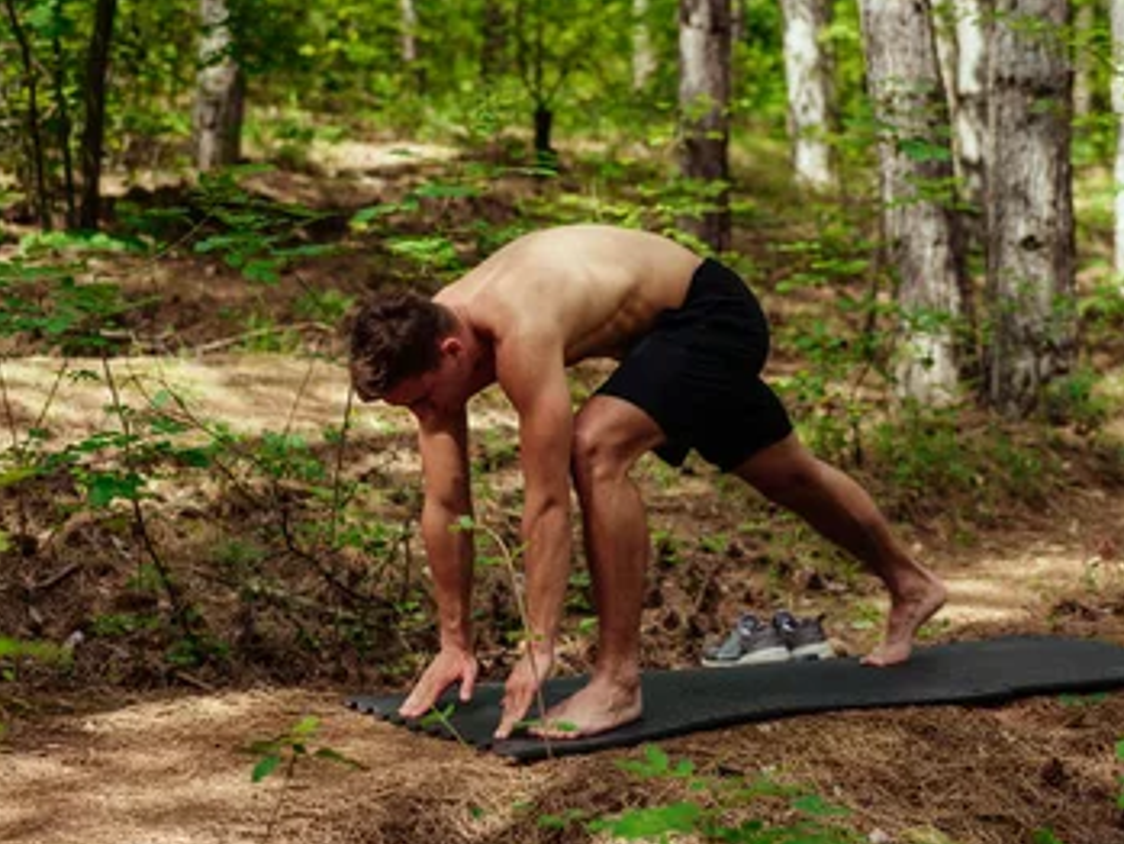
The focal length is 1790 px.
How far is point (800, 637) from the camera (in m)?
6.40
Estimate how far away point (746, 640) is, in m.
6.36
